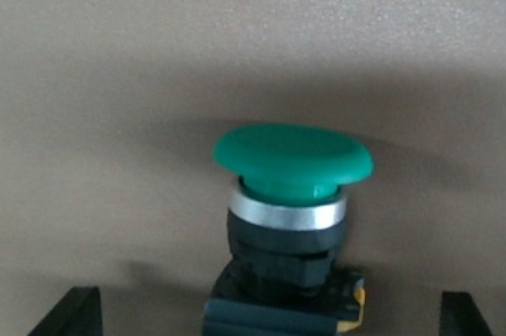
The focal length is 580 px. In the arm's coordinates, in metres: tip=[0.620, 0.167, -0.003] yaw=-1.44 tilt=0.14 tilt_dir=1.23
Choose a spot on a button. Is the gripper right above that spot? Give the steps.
Button: at (286, 251)
Going straight down, the gripper lands at: (276, 306)
Offset right in the picture ≈ 0.007 m
Offset up in the picture ≈ 0.024 m
Picture right, in the arm's axes = (cos(yaw), sin(yaw)) = (cos(-1.44), sin(-1.44)) = (0.130, -0.991)
Picture up, in the arm's axes = (-sin(yaw), cos(yaw)) = (0.991, 0.130)
Move = offset right × picture right + offset up × picture up = 0.007 × (0.130, -0.991) + 0.024 × (0.991, 0.130) = (0.025, -0.004) m
Target = tip + move = (0.620, 0.167) + (0.025, -0.004) = (0.645, 0.163) m
Length of the move = √(0.025² + (-0.004)²) = 0.025 m
Lined up (within 0.02 m)? 0.025 ≥ 0.02, so no
